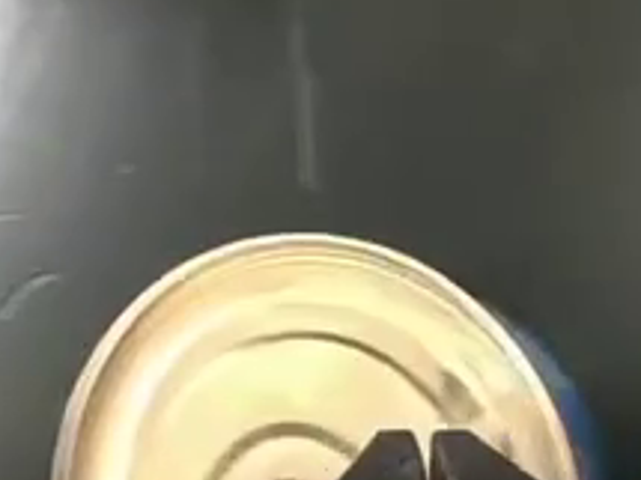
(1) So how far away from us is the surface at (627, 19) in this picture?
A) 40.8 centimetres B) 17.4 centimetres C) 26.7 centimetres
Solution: B) 17.4 centimetres
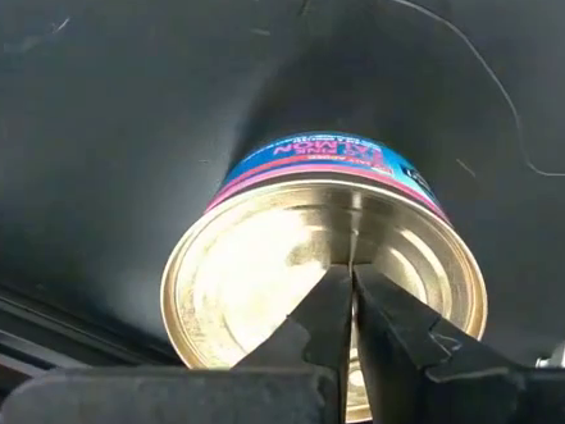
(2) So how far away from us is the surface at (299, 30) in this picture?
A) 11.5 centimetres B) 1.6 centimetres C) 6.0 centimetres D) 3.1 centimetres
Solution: A) 11.5 centimetres
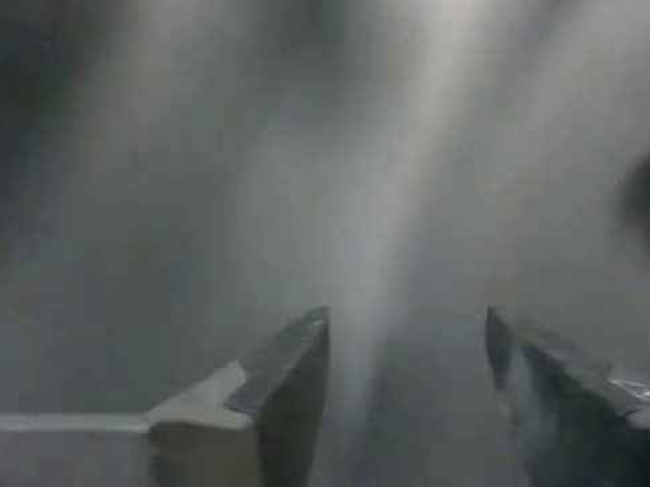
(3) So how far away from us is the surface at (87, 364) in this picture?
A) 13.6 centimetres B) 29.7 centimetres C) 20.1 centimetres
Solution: C) 20.1 centimetres
